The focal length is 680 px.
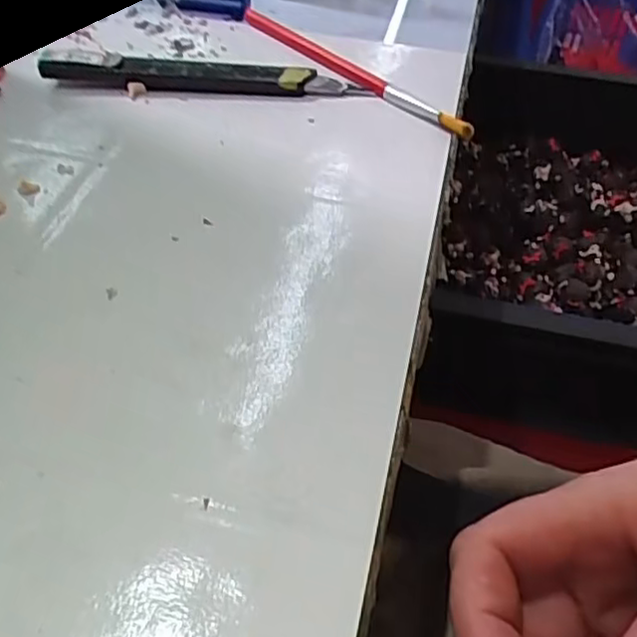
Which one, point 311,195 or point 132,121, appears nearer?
point 311,195

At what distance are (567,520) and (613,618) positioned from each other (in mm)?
36

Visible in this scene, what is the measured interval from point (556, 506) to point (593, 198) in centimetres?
53.4

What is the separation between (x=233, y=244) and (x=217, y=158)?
0.161 ft

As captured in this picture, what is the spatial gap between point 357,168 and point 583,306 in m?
0.386

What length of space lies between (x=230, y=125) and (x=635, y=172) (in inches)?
23.46

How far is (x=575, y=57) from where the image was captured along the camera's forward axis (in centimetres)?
127.5

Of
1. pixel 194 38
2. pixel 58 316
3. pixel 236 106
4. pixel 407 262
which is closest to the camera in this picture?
pixel 407 262

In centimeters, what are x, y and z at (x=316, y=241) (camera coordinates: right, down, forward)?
(-0.1, -2.7, 23.9)

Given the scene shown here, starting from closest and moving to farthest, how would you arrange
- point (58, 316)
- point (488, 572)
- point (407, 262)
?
point (488, 572), point (407, 262), point (58, 316)

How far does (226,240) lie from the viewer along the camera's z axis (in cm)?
24.3

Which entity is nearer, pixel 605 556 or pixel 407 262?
pixel 605 556

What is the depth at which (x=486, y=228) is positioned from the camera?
667 mm

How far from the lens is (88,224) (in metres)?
0.246

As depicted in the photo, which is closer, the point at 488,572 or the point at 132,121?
the point at 488,572

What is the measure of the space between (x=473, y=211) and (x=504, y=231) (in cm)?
3.8

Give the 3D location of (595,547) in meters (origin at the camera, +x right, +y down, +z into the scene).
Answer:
(0.075, 0.062, 0.184)

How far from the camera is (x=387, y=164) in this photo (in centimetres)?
27.2

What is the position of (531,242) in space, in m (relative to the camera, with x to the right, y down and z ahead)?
(0.199, -0.071, 0.637)

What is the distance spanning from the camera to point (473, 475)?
0.949 ft

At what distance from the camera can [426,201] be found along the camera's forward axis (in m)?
0.260

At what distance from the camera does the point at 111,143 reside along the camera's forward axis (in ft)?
0.898

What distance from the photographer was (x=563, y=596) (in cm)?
19.1
